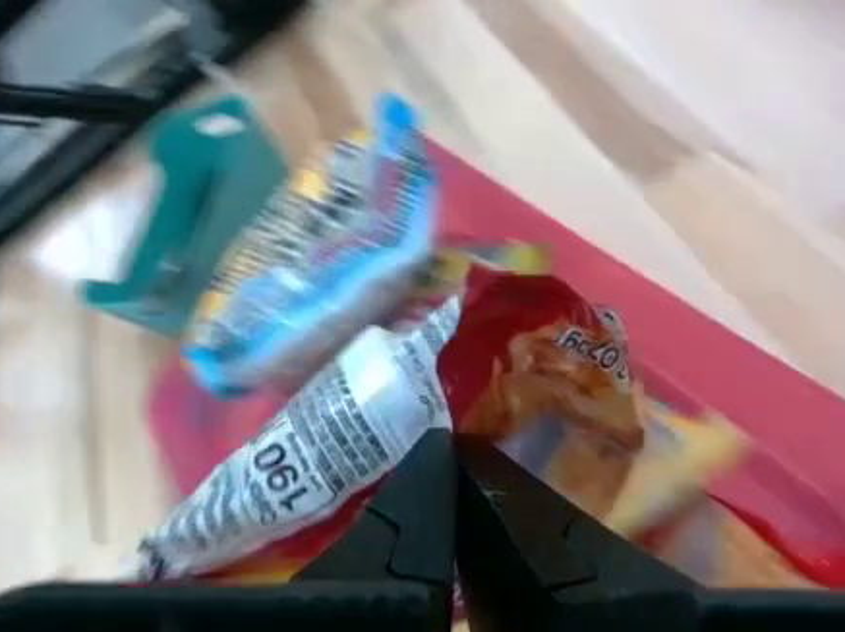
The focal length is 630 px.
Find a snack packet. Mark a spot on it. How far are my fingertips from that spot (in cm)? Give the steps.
Where the fingertips would meet: pixel (458, 459), depth: about 10.9 cm
Snack packet: pixel (347, 238), depth: about 22.6 cm
Forward = object depth - fingertip depth = 22.6 - 10.9 = 11.7 cm
Right of the fingertips: about -2.9 cm
Down from the fingertips: about -5.9 cm
Distance = sqrt(forward^2 + right^2 + down^2) = sqrt(11.7^2 + (-2.9)^2 + (-5.9)^2) = 13.4 cm
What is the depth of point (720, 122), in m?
0.29
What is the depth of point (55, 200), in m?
0.61
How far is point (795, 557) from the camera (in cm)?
14.3
